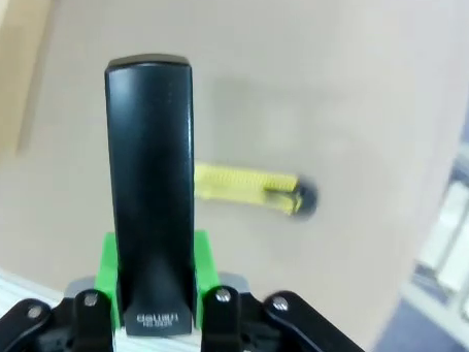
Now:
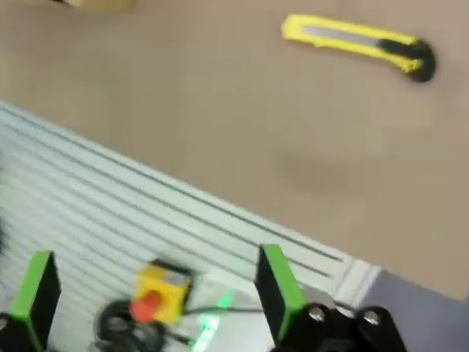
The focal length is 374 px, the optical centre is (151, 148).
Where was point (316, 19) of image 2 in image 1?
[205, 171]
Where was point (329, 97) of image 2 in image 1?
[216, 238]
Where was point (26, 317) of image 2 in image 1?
on the gripper
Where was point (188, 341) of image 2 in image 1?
out of view
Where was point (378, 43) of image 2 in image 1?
[263, 191]
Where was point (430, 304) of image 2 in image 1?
hidden
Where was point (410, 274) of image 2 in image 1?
out of view
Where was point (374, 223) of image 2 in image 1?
hidden
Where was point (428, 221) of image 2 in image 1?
hidden
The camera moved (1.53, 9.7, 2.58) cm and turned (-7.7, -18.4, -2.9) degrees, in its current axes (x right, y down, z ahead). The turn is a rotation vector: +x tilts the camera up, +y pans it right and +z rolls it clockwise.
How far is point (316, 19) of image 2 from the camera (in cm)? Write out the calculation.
In image 1: (205, 171)
Lens distortion: too large to triangulate
Estimated depth ≈ 29.9 cm
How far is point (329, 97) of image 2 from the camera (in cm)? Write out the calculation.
In image 1: (216, 238)
Lens distortion: too large to triangulate
Estimated depth ≈ 31.5 cm
